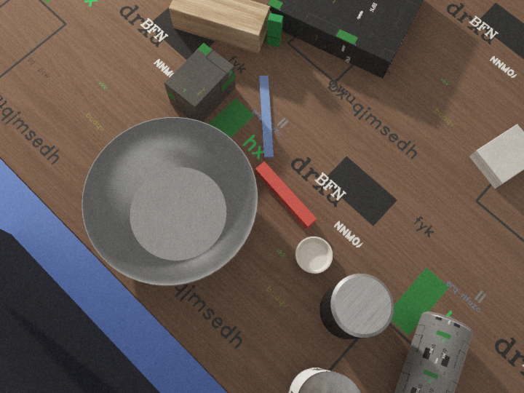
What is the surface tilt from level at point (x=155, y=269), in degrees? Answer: 50
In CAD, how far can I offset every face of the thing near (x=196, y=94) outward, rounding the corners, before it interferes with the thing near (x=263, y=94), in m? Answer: 0.04
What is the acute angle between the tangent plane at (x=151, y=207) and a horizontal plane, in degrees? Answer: 0
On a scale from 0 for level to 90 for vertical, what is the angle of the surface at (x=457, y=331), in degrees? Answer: 8
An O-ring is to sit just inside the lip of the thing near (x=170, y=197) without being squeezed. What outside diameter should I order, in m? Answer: 0.22
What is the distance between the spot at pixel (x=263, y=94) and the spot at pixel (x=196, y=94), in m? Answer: 0.12
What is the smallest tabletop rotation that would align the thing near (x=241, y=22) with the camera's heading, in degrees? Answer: 76
